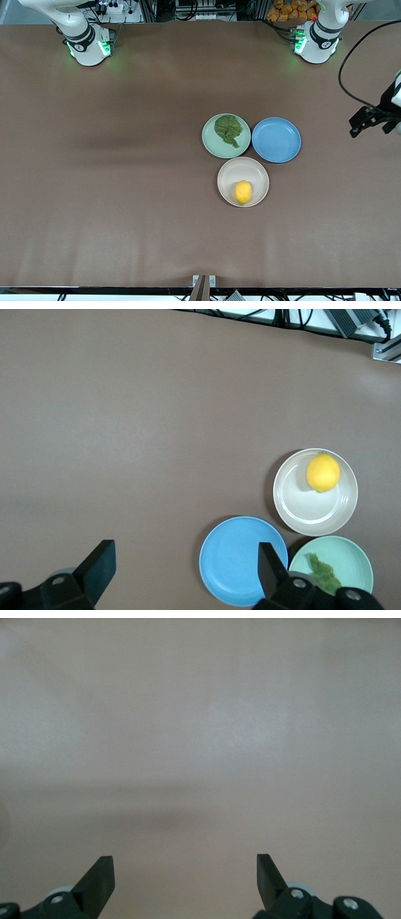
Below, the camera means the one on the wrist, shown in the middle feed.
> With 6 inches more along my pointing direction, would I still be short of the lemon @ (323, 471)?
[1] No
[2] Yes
2
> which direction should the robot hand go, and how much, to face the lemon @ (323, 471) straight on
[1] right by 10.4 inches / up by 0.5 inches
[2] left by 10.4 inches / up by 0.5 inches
1
